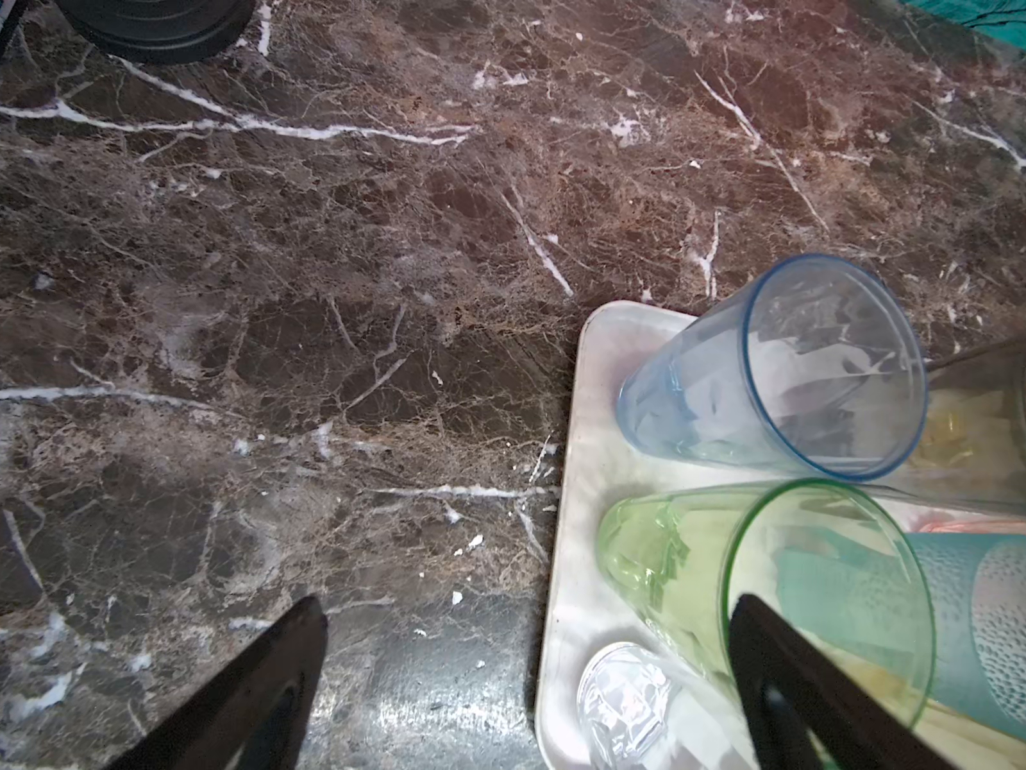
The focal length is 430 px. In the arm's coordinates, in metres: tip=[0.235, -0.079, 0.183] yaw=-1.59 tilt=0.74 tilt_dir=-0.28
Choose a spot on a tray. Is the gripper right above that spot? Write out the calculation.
Tray: at (606, 474)
Where the gripper would land: (459, 536)
Error right in the picture ≈ 0.093 m
Error up in the picture ≈ 0.034 m
Picture right, in the arm's axes = (cos(yaw), sin(yaw)) = (cos(-1.59), sin(-1.59)) = (-0.019, -1.000)
Picture up, in the arm's axes = (-sin(yaw), cos(yaw)) = (1.000, -0.019)
Move = error right × picture right + error up × picture up = 0.093 × (-0.019, -1.000) + 0.034 × (1.000, -0.019) = (0.032, -0.094) m
New position = tip + move = (0.235, -0.079) + (0.032, -0.094) = (0.267, -0.173) m
Distance to move = √(0.032² + (-0.094)²) = 0.099 m
Lined up (within 0.02 m)? 0.099 ≥ 0.02, so no
